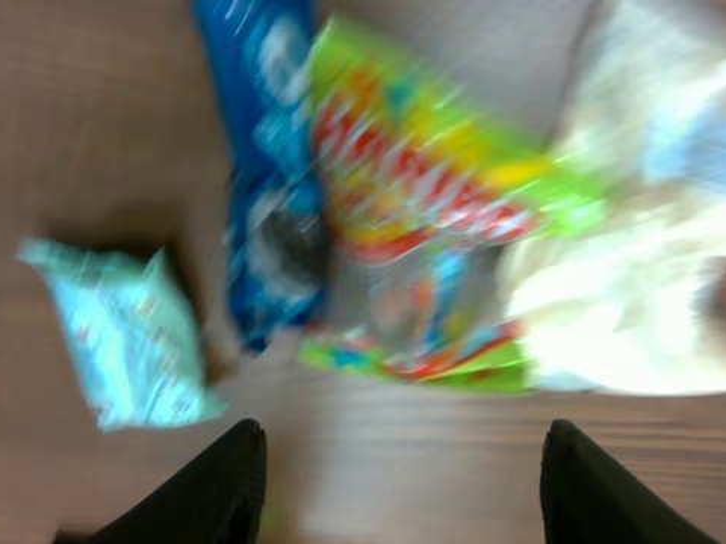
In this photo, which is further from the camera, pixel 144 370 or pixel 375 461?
pixel 375 461

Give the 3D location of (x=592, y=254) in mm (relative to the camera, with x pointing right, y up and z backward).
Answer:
(112, 8, -232)

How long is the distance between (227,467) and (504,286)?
7.85 inches

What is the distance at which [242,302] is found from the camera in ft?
0.832

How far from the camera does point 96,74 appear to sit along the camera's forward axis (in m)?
0.246

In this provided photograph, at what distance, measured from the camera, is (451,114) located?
20.3 cm

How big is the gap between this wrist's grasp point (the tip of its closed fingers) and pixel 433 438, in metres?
0.248

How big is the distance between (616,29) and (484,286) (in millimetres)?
134

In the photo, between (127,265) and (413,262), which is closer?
(413,262)

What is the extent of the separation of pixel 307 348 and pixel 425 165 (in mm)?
139

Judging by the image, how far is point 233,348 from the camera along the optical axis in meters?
0.308

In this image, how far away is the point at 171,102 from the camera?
0.249m

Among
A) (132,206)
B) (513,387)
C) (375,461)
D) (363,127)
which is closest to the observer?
(363,127)

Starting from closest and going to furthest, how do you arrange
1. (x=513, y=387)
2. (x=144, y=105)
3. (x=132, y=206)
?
(x=513, y=387), (x=144, y=105), (x=132, y=206)

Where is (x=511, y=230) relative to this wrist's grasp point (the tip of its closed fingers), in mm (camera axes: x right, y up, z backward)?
(57, 52, -108)

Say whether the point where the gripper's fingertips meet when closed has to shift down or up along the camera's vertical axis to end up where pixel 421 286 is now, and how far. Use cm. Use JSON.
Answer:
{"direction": "up", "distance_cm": 2.8}

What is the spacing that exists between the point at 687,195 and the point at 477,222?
0.113 meters

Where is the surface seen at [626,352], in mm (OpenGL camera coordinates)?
(136, -42, -244)

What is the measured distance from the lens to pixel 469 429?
1.052 ft

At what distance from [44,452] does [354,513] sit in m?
0.225

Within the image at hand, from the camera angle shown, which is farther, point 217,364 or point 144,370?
point 217,364

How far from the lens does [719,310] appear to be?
0.270 m

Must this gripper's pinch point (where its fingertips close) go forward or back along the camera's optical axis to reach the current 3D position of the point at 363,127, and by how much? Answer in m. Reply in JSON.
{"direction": "forward", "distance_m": 0.108}

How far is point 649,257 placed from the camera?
0.766ft

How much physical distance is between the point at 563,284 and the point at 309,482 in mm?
230

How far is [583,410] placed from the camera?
30.7cm

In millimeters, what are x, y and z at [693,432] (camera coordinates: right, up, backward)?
(219, -107, -308)
